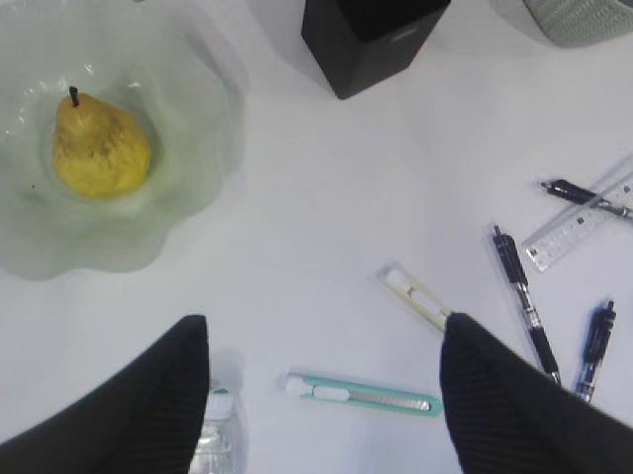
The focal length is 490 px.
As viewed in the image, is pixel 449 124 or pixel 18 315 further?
pixel 449 124

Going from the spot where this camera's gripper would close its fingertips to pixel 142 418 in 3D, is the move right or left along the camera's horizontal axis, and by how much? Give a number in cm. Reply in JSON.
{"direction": "left", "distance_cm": 3.1}

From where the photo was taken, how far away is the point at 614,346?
0.424 meters

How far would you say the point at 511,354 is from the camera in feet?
0.321

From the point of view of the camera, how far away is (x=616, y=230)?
0.438 metres

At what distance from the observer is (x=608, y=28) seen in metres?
0.395

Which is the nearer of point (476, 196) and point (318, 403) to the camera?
point (318, 403)

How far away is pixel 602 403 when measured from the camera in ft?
1.366

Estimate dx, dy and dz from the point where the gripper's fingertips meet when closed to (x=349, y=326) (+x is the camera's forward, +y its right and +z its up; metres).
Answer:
(0.283, 0.024, -0.056)

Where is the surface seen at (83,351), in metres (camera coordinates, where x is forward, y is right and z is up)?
(0.381, -0.182, -0.101)

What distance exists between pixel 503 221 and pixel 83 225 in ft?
1.155

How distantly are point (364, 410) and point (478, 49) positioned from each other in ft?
1.092

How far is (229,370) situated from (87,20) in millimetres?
292

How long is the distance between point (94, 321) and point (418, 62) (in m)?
0.351

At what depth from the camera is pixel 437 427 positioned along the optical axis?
1.312 ft

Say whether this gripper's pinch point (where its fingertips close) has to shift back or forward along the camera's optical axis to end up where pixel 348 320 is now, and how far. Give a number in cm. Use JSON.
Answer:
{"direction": "forward", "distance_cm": 28.3}

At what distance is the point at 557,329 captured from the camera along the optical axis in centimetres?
42.0

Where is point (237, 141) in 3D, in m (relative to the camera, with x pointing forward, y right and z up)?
(0.415, -0.068, 0.067)

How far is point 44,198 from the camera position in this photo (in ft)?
1.283

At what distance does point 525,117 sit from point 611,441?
42.2 cm

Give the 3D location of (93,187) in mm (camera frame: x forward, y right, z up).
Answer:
(352, -161, 24)

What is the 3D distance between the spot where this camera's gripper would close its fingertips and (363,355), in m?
0.294

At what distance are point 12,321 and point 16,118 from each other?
160 mm

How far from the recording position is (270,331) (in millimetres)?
397

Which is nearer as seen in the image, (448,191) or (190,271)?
(190,271)
